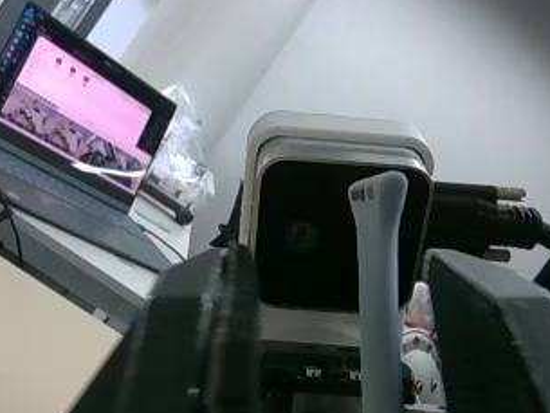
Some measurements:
Can you tell how far the point at x=125, y=201 is from the camera, in metres?
=> 1.43 m.
Check whether the distance from the camera to the point at x=94, y=197 exceeds 2 m.
=> No.
What's the distance between the point at x=94, y=197 and the point at x=130, y=98, in metres?
=> 0.21 m.
Is the point at x=27, y=145 more than 3 m from where the picture was taken?
=> No.
Does the camera see the point at x=130, y=98 from a shorter distance than the point at x=491, y=195?
=> No.
